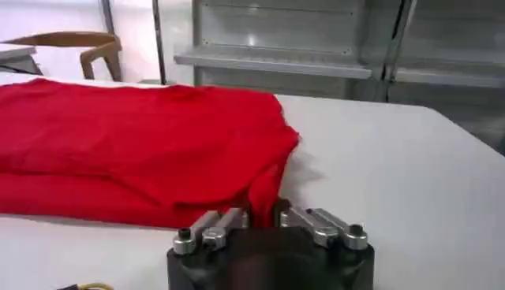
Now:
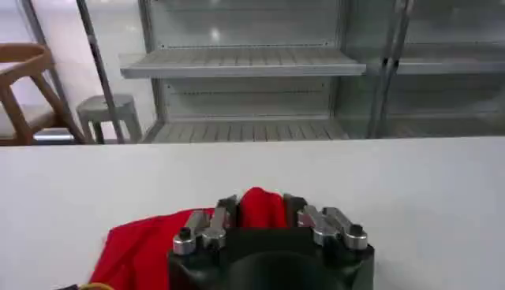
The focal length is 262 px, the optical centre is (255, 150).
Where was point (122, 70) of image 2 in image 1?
[175, 57]
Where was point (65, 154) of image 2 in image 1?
[155, 86]
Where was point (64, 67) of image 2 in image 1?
[124, 54]
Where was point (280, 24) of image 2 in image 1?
[306, 32]
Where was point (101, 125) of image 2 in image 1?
hidden
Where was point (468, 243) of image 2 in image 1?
[355, 131]
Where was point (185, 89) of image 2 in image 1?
[220, 80]
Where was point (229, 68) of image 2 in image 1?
[258, 63]
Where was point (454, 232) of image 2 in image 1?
[352, 128]
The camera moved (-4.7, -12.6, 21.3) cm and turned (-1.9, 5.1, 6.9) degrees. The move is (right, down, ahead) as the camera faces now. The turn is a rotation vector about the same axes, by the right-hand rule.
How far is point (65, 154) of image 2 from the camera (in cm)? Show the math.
Same point in image 1: (155, 86)
Lens distortion: small
Corrected for the turn = (155, 86) rotated by (1.9, -5.1, -6.9) degrees = (118, 89)
Parallax in y = 89 - 154 = -65 px
Pixels from centre = 89 - 150 = -61 px
Depth = (focal length · move down - pixels from centre · move ahead) / parallax = (262 · (-12.6) - (-61) · 21.3) / (-65) = (-3301.2 - (-1299.3)) / (-65) = -2001.9 / (-65) = 30.8 cm
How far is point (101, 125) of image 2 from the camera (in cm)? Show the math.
Same point in image 1: hidden, so can't triangulate
Estimated depth ≈ 145.4 cm
